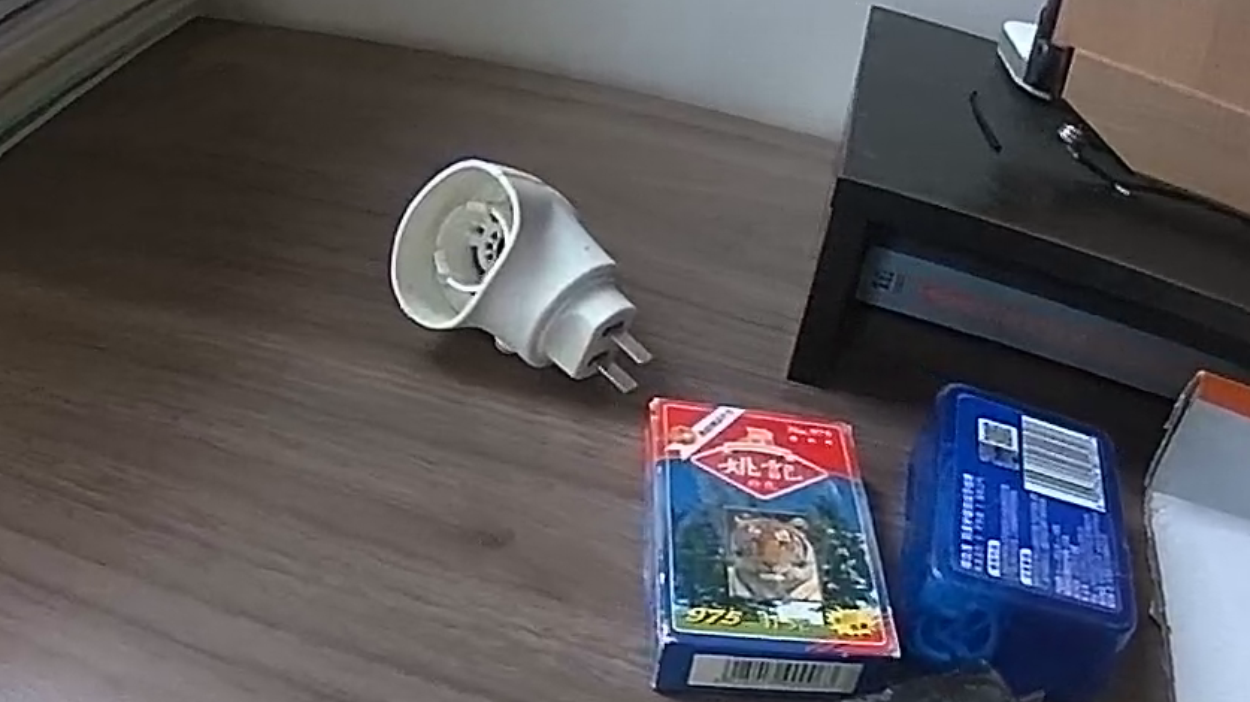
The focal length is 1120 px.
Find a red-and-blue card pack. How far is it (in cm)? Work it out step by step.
Location: (766, 572)
Endpoints: (648, 546), (875, 546)
Span in the image = 875 - 648 = 227 px
Real span ~ 6.0 cm
Distance from the camera = focal length * real span / span in the image = 1120 * 6.0 / 227 = 29.6 cm
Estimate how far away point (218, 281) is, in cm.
36.3
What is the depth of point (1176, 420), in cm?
32.9
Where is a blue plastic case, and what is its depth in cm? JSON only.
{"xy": [1014, 572], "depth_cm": 26.7}
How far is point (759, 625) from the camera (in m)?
0.263
